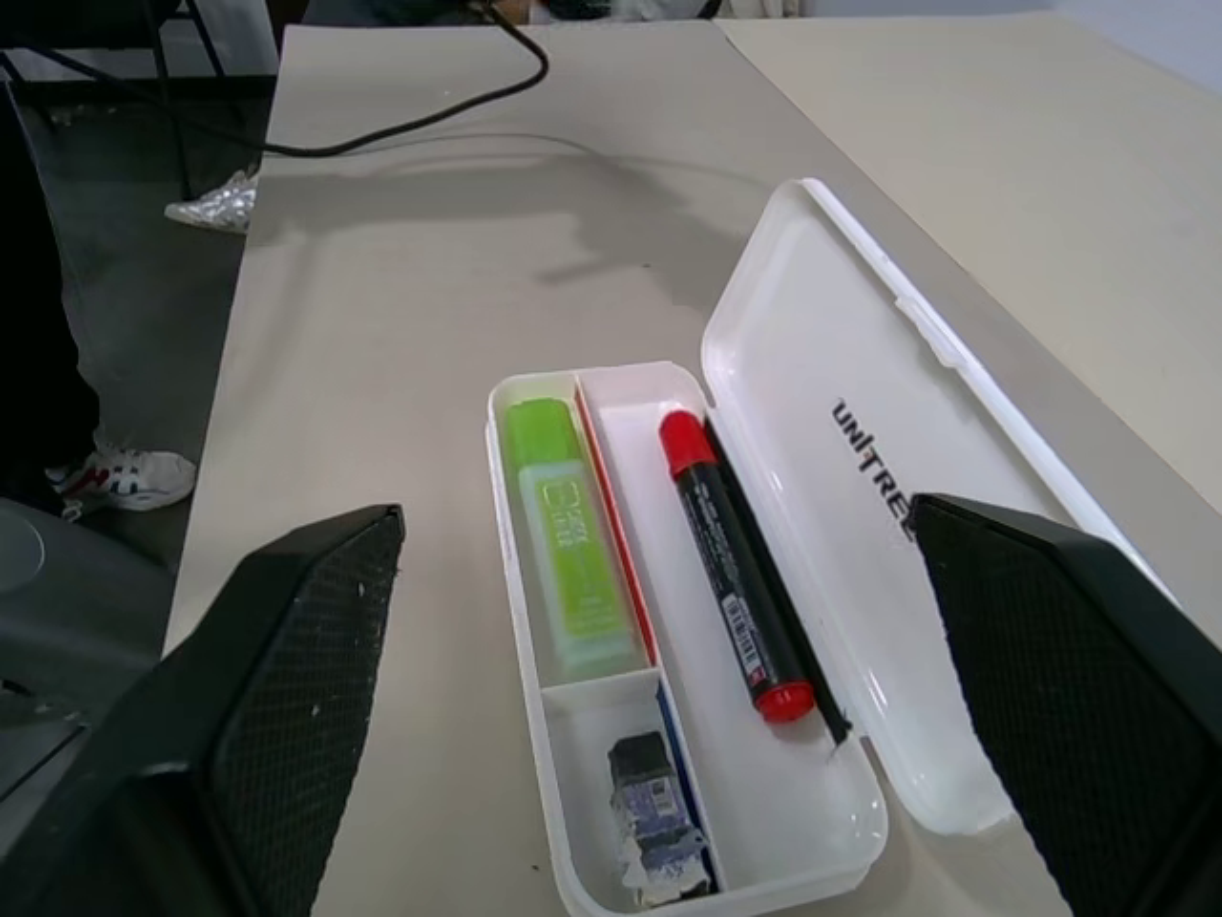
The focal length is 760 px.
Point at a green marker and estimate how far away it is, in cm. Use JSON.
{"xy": [596, 644], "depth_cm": 22.2}
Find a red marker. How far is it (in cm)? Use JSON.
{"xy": [783, 696], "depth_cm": 20.3}
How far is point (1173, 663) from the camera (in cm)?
6.1
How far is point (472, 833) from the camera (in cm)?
18.7
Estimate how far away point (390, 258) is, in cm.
37.8
